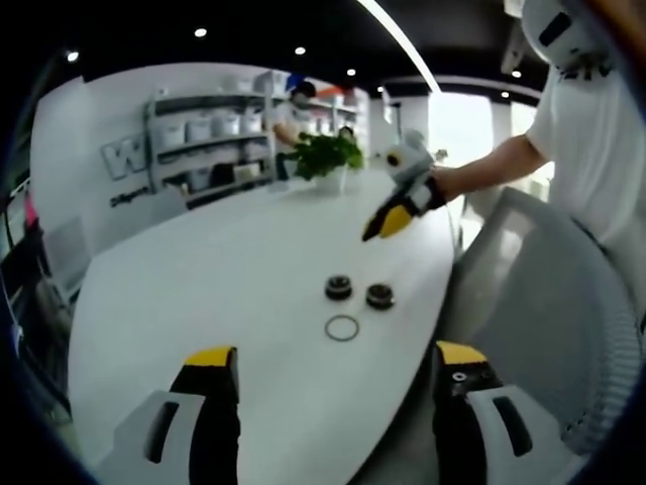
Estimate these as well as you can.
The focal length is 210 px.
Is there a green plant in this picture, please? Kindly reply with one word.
Yes

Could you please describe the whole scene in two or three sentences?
A wide-angle view looks across a white table in a bright room, with two small dark round objects and a thin ring lying on its surface. Two yellow-tipped gripper fingers show at the bottom, while a person in a white top on the right holds a similar yellow-tipped device over the table. Further back are a leafy green plant, another person, and shelves holding white containers.

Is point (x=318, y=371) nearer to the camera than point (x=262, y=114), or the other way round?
Point (x=318, y=371).

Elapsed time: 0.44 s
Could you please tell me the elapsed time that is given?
The elapsed time given is 0.44 s.

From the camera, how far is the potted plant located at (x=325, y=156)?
Approx. 884 mm.

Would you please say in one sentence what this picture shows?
The picture shows a gripper's view of a white table with a few small round items on it, as a person reaches over from the right with a yellow-tipped device.

